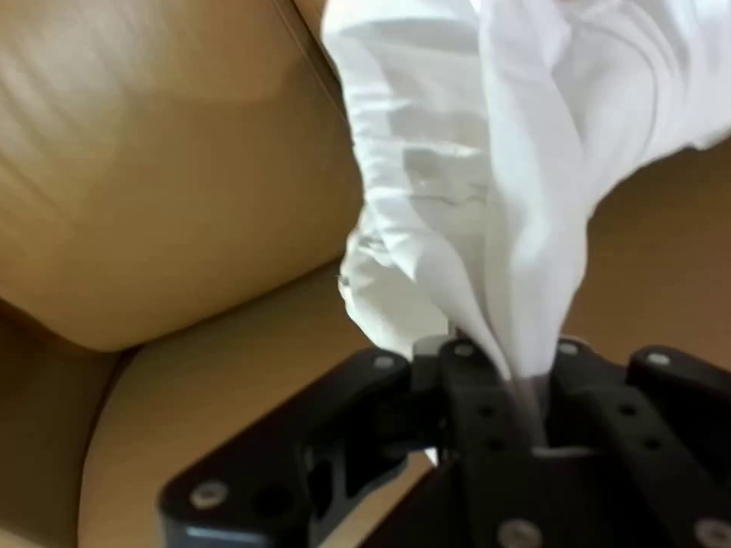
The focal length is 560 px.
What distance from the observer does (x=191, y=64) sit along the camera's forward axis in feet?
1.980

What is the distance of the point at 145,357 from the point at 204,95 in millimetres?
445

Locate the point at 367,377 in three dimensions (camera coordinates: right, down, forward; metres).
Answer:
(0.000, 0.022, 0.116)

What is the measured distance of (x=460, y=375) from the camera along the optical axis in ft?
0.383

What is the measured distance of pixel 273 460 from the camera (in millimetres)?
92

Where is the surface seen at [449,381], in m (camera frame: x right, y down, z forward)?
(0.017, 0.022, 0.113)

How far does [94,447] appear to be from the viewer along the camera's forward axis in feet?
2.664

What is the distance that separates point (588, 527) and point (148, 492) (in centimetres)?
75.3

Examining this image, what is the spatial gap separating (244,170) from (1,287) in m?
0.373

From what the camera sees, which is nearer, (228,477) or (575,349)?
(228,477)

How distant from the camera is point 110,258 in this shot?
2.464 ft

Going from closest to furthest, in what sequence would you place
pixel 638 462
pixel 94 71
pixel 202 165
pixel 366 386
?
pixel 638 462 → pixel 366 386 → pixel 94 71 → pixel 202 165

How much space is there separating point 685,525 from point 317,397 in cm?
6.5

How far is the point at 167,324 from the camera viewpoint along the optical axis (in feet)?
2.774

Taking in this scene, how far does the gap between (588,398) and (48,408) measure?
2.791 feet

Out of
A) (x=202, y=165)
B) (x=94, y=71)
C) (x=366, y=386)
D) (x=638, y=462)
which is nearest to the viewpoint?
(x=638, y=462)

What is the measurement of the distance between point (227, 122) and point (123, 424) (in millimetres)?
463

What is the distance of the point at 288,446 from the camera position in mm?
96

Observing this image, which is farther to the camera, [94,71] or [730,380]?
[94,71]

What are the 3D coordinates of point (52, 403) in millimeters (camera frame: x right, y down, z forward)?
(-437, 181, 797)

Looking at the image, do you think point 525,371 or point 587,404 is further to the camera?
point 525,371

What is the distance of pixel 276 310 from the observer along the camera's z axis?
2.640 feet

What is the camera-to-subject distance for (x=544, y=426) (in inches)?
4.97
